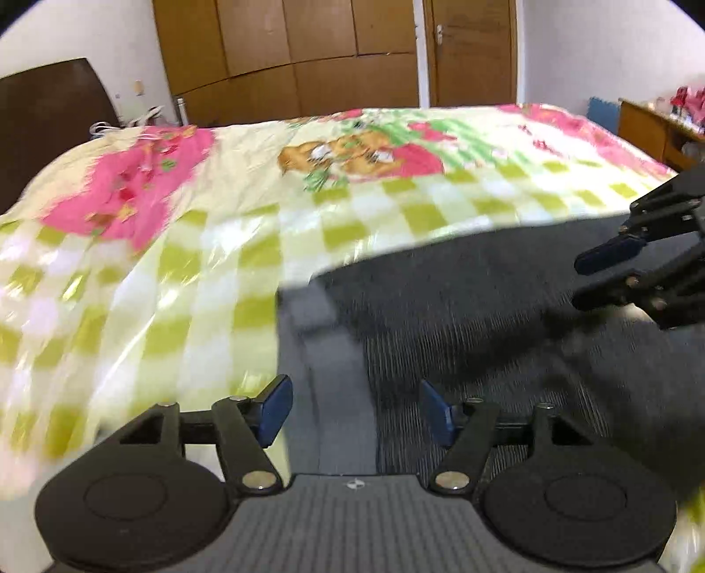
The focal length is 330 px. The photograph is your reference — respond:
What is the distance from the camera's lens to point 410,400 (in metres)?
0.229

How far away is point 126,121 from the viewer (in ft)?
3.220

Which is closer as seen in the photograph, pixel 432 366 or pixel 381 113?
pixel 432 366

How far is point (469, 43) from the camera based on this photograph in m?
2.033

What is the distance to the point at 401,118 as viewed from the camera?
86.8 centimetres

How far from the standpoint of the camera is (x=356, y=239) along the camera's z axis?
0.396 m

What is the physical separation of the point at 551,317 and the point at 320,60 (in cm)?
215.5

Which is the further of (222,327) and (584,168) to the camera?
(584,168)

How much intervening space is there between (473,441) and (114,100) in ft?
5.959

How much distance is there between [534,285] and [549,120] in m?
1.067

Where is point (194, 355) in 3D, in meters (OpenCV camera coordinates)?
(-0.150, 0.046, 0.277)

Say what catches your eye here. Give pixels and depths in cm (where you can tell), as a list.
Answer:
- dark headboard (49,119)
- side cabinet (652,132)
- pants (485,300): 29.1 cm
- bed (397,194): 47.4 cm
- wooden door (474,51): 208.6 cm

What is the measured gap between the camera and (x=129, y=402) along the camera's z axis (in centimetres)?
23.6

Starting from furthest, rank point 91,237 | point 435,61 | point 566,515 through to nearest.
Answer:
point 435,61 → point 91,237 → point 566,515

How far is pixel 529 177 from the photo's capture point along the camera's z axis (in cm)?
49.7

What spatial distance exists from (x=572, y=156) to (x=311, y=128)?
28.41 inches

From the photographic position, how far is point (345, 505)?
0.053 m

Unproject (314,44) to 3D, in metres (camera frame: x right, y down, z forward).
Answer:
(-0.261, -1.656, 1.589)
